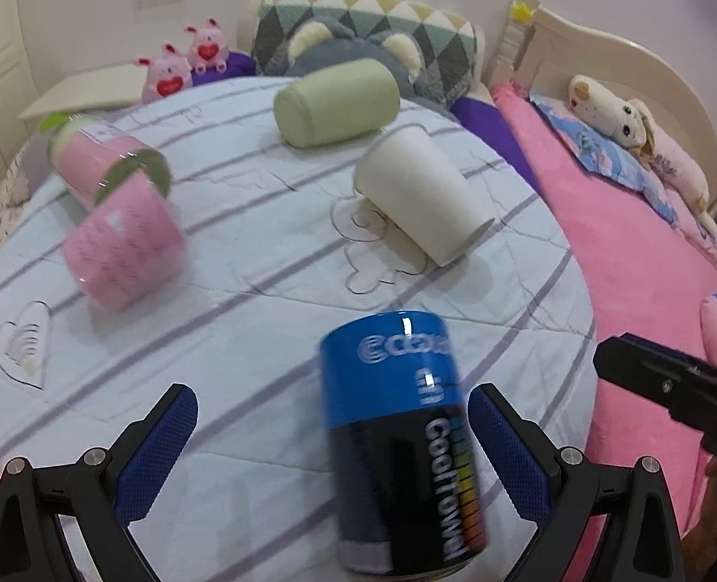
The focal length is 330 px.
Input: I'd like the distance from the camera to the white cup at (424, 196). I need it in millimetres.
Output: 201 mm
Input: What distance separates the white cup at (424, 196) from the spot at pixel (259, 113)? I need it in millimetres.
Output: 227 mm
Input: What distance is the spot at pixel (259, 113) from the camera at? I need it in millimetres.
Output: 309 mm
Input: How far is the spot at pixel (121, 419) from where the picture was taken? I need it in millimetres.
Output: 135 mm
Input: Tell me if the spot at pixel (570, 275) is beyond 200 mm from the camera. Reply YES or NO.
Output: YES
Input: How long would a straight line from the spot at pixel (570, 275) to the spot at pixel (443, 302) be? I need it in millimetres.
Output: 151 mm
